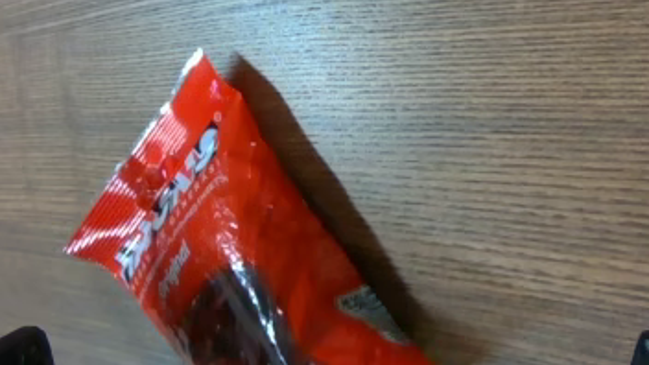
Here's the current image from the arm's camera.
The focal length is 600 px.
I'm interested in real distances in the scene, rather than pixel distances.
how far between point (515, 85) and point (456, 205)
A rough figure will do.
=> 4cm
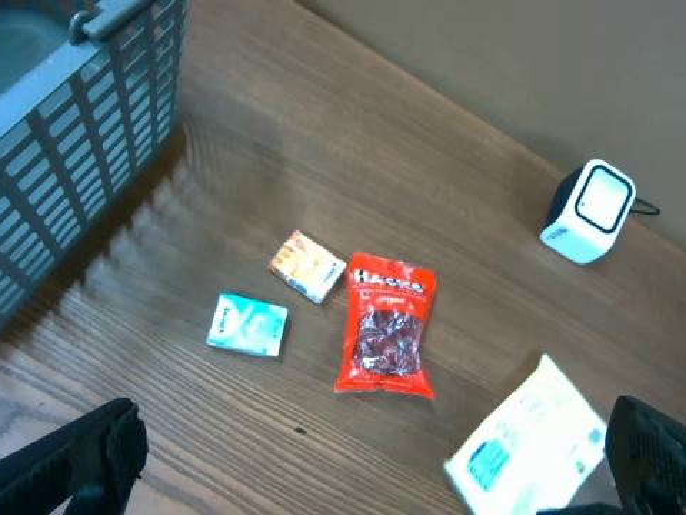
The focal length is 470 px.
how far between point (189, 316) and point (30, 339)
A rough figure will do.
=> 14cm
